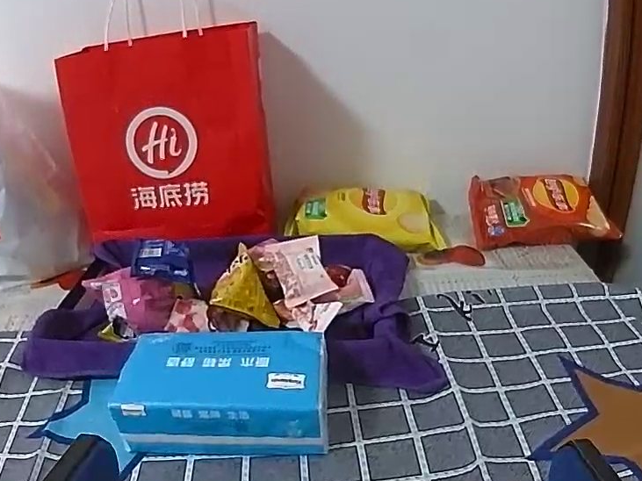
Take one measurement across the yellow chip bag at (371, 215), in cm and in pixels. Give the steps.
Physical size ≈ 16.9 cm
Opposite edges: (296, 206), (434, 224)
Size in the image = √((434 − 296)² + (224 − 206)²) = 139 px
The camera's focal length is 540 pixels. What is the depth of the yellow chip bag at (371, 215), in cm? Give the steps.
Distance = focal length × physical size / size in the image = 540 × 16.9 / 139 = 65.7 cm
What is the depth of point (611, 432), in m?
0.379
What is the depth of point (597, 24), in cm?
60.4
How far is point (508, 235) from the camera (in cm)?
65.4
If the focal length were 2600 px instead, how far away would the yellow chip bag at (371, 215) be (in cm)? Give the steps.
Distance = focal length × physical size / size in the image = 2600 × 16.9 / 139 = 316.1 cm
